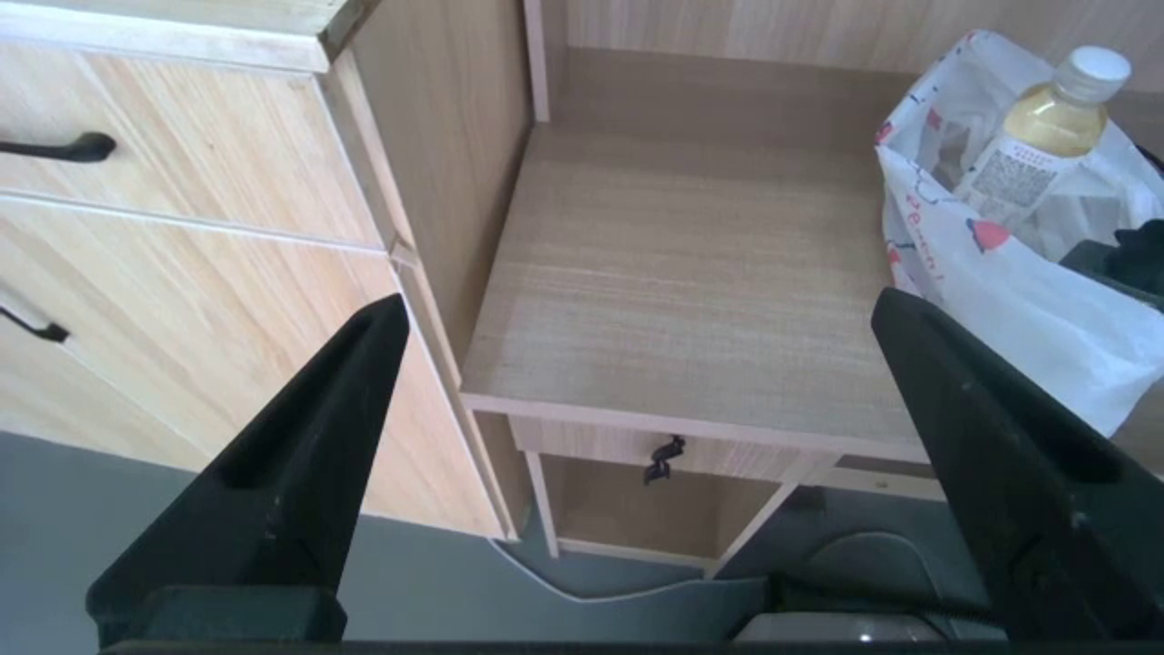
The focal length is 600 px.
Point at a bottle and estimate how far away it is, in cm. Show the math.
Location: (1057, 119)
Endpoints: (1015, 105), (1079, 162)
Apparent span = sqrt((1079 - 1015)^2 + (162 - 105)^2) = 86 px
Actual span ≈ 5.8 cm
Depth = focal length * actual span / apparent span = 600 * 5.8 / 86 = 40.5 cm
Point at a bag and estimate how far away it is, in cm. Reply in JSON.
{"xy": [1073, 333], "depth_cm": 36.2}
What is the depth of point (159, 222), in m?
0.392
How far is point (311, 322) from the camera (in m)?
0.466
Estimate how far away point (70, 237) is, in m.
0.426
